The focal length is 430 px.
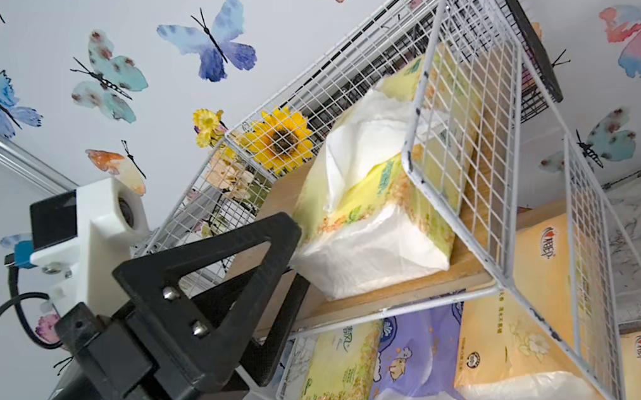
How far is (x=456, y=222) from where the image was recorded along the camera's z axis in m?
0.160

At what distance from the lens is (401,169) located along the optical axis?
0.184 metres

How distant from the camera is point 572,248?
0.266 m

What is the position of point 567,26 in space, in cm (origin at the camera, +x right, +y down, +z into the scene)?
(33.0, -21.5, 52.7)

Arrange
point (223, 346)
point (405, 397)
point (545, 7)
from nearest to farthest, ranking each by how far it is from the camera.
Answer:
1. point (223, 346)
2. point (405, 397)
3. point (545, 7)

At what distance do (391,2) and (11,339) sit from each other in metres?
0.774

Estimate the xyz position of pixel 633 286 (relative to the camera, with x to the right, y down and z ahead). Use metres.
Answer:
(0.421, 0.108, 0.500)

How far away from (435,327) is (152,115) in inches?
24.06

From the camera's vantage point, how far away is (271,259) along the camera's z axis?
207 mm

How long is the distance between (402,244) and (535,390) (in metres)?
0.149

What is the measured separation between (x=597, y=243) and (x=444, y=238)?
20.2 cm

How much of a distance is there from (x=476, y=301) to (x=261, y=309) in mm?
189

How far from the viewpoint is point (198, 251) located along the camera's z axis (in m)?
0.206

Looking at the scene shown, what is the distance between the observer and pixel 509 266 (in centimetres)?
17.8

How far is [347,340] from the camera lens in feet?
1.335

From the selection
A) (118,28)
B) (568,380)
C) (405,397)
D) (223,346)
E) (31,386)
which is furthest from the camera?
(31,386)

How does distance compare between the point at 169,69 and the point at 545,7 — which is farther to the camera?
the point at 169,69

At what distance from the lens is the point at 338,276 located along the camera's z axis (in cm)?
22.4

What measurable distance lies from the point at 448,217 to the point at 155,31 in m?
0.630

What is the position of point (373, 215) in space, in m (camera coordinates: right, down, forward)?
(0.024, 0.007, 0.183)

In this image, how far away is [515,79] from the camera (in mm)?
265

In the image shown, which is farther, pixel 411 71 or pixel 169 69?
pixel 169 69

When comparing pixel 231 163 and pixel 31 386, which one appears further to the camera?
pixel 31 386
